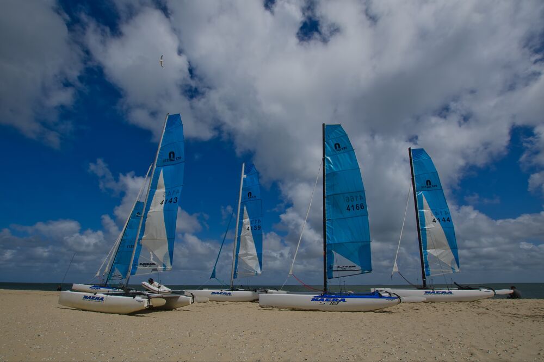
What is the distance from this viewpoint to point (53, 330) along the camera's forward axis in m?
9.45

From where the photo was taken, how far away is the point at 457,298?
2169 cm

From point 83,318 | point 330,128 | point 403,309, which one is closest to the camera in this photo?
point 83,318

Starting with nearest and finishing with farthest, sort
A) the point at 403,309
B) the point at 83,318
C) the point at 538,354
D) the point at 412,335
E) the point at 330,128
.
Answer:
1. the point at 538,354
2. the point at 412,335
3. the point at 83,318
4. the point at 403,309
5. the point at 330,128

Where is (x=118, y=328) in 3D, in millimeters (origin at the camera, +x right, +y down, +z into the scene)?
(-5343, 5116, 10531)

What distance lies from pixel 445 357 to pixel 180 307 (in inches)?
590

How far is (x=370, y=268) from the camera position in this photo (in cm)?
1878

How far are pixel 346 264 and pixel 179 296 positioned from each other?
998cm

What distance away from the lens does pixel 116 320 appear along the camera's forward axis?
1212 centimetres

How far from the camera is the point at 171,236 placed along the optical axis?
60.1 ft

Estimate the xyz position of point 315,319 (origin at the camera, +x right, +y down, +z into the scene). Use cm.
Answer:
(195, 620, 1352)

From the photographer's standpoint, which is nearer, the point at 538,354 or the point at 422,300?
the point at 538,354

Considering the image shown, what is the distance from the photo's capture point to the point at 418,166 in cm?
2759

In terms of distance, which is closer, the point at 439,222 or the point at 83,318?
the point at 83,318

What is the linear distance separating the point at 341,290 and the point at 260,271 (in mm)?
11182

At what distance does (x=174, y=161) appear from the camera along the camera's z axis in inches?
760

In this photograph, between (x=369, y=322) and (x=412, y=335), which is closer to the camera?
(x=412, y=335)

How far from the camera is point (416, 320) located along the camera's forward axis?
13.1 metres

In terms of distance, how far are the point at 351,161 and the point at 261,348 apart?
1469 cm

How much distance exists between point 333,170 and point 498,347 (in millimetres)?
13503

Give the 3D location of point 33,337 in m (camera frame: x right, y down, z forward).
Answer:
(-6.66, 4.37, 8.46)

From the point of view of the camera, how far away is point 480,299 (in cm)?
2288

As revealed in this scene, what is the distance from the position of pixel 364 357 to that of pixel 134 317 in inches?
406
